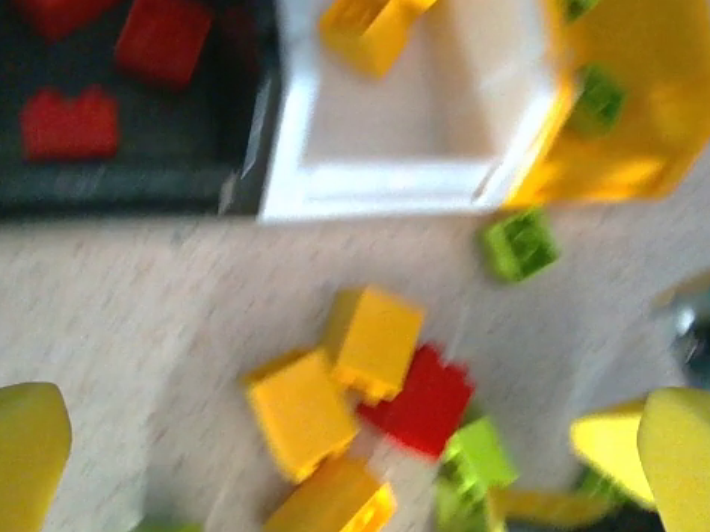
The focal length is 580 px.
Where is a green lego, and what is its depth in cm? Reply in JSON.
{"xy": [517, 244], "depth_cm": 30.1}
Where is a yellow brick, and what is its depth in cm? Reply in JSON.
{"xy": [365, 27], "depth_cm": 27.8}
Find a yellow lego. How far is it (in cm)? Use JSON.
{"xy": [305, 419], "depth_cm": 22.9}
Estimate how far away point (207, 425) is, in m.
0.24
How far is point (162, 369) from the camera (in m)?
0.24
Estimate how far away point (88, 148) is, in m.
0.21
